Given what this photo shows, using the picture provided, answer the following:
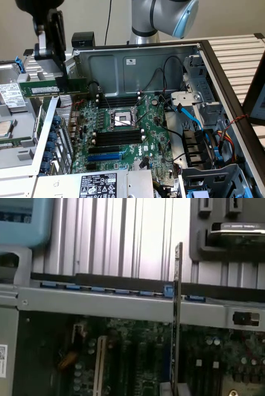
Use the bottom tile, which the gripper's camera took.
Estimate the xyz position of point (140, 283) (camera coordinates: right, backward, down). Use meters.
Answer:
(0.010, -0.377, -0.018)

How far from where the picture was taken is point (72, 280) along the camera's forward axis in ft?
1.283

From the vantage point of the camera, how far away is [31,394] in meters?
0.277

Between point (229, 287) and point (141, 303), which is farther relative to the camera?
point (229, 287)

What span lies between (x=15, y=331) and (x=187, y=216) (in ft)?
0.846

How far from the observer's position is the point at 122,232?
0.389m

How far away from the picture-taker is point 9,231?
0.361 meters

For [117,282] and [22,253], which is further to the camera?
[117,282]

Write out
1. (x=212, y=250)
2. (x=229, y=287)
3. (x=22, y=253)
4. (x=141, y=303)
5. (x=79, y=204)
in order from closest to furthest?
(x=141, y=303) < (x=22, y=253) < (x=212, y=250) < (x=229, y=287) < (x=79, y=204)

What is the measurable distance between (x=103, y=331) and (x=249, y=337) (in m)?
0.183

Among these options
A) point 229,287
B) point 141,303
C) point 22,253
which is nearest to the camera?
point 141,303

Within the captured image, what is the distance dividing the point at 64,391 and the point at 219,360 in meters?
0.196

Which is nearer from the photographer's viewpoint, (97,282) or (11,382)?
(11,382)

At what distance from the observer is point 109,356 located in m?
0.376

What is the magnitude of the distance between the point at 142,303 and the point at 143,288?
0.515 feet

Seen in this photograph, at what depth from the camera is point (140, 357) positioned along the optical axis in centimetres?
37.5

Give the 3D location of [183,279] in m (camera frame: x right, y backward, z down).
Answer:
(0.068, -0.385, -0.023)

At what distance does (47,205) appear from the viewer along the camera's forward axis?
36.1 cm

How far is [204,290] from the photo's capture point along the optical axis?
368 millimetres

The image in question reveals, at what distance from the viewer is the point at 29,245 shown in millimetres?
362

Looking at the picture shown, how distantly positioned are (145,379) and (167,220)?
20.9 centimetres

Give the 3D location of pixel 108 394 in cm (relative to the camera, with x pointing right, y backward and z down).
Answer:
(-2.9, -37.8, 12.3)

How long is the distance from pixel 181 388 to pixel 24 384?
168 mm
